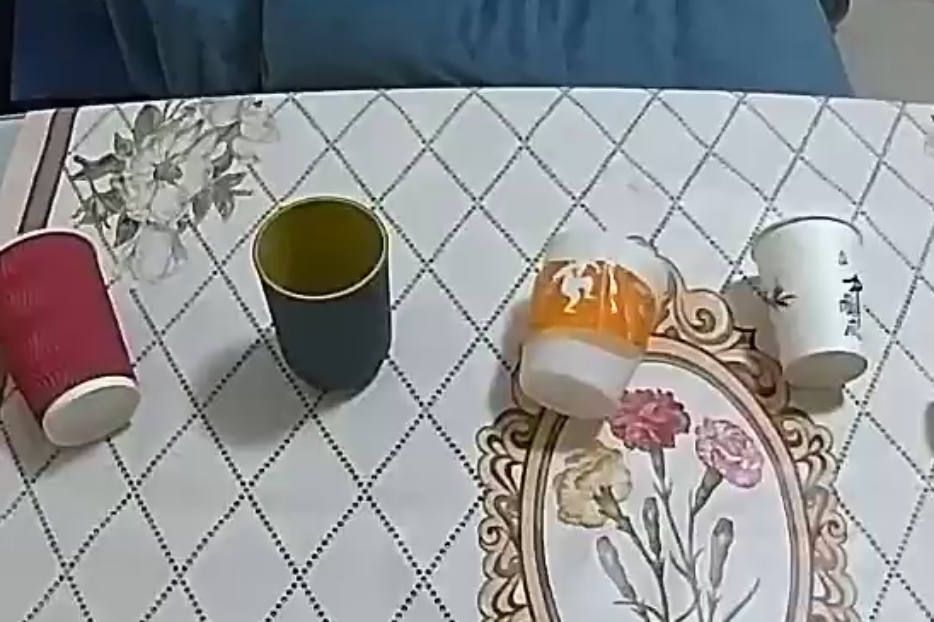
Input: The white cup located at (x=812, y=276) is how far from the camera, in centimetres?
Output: 57.2 cm
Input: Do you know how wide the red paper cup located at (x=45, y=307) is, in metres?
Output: 0.070 m
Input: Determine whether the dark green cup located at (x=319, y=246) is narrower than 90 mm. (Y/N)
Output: Y
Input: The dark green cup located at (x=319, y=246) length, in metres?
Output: 0.112 m
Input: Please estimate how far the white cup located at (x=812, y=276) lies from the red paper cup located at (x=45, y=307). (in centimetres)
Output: 44.5 cm
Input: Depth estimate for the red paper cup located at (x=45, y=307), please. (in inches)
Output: 22.9 in
